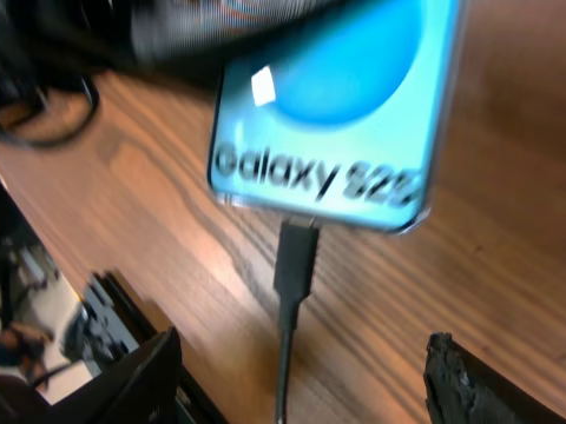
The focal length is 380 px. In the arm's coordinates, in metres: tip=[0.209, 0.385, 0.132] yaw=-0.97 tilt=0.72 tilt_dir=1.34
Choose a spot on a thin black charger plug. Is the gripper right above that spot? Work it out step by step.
Thin black charger plug: pixel (298, 237)
Going straight down, the gripper lands at: (433, 291)
Gap right in the image: about -0.015 m
Gap up in the image: about 0.028 m
Image right, in the arm's axes = (cos(yaw), sin(yaw)) = (cos(-0.97), sin(-0.97)) = (0.565, -0.825)
Image up, in the arm's axes = (-sin(yaw), cos(yaw)) = (0.825, 0.565)
Move = gap right * image right + gap up * image up = -0.015 * (0.565, -0.825) + 0.028 * (0.825, 0.565) = (0.015, 0.028) m
Goal = tip + move = (0.209, 0.385) + (0.015, 0.028) = (0.224, 0.413) m
Distance to move = sqrt(0.015^2 + 0.028^2) = 0.032 m
Lined up (within 0.02 m)? 0.032 >= 0.02, so no
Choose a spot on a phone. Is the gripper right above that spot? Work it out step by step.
Phone: pixel (333, 105)
Going straight down, the gripper lands at: (433, 291)
Gap right in the image: about 0.003 m
Gap up in the image: about 0.066 m
Image right, in the arm's axes = (cos(yaw), sin(yaw)) = (cos(-0.97), sin(-0.97)) = (0.565, -0.825)
Image up, in the arm's axes = (-sin(yaw), cos(yaw)) = (0.825, 0.565)
Move = gap right * image right + gap up * image up = 0.003 * (0.565, -0.825) + 0.066 * (0.825, 0.565) = (0.056, 0.035) m
Goal = tip + move = (0.209, 0.385) + (0.056, 0.035) = (0.265, 0.420) m
Distance to move = sqrt(0.056^2 + 0.035^2) = 0.066 m
Lined up (within 0.02 m)? 0.066 >= 0.02, so no
